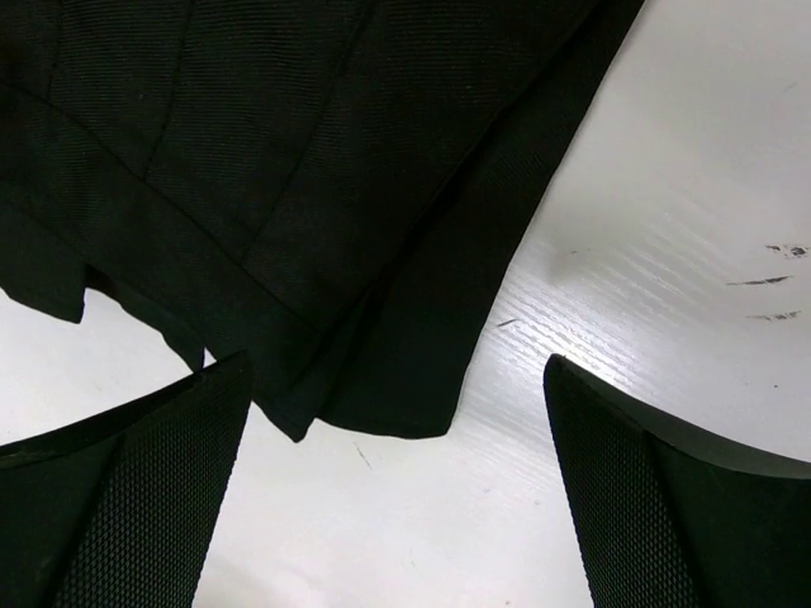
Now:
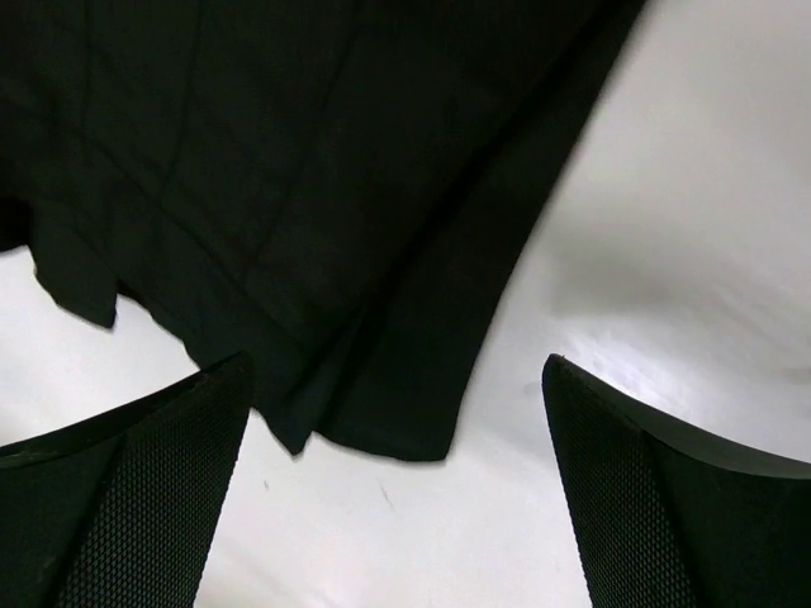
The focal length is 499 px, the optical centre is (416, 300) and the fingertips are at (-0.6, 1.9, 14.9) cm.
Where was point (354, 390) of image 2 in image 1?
[353, 369]
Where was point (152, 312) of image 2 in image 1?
[123, 300]
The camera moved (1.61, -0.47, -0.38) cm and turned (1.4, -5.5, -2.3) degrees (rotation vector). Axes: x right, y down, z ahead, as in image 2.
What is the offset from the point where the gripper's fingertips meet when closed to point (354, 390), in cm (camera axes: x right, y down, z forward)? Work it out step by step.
Same point in image 1: (353, 369)
Lens distortion: small
With the camera's turn undone = (353, 369) rotated by (-1.4, 5.5, 2.3) degrees = (398, 379)
Disparity in x = 398 - 354 = 44 px
Pixels from centre = 398 - 416 = -18 px
Depth = (focal length × move right - pixels from centre × move ahead) / disparity = (499 × 1.61 - (-18) × (-0.38)) / 44 = (803.39 - 6.84) / 44 = 796.55 / 44 = 18.1 cm
Right of the camera = (x - centre x) × depth / focal length = (354 - 416) × 18.1 / 499 = -2.2 cm
Down from the camera = (y - centre y) × depth / focal length = (390 - 300) × 18.1 / 499 = 3.3 cm
Offset = (right, down, depth) - fingertips = (-2.2, 3.3, 18.1) - (-0.6, 1.9, 14.9) = (-1.6, 1.4, 3.2) cm
Between the fingers? no
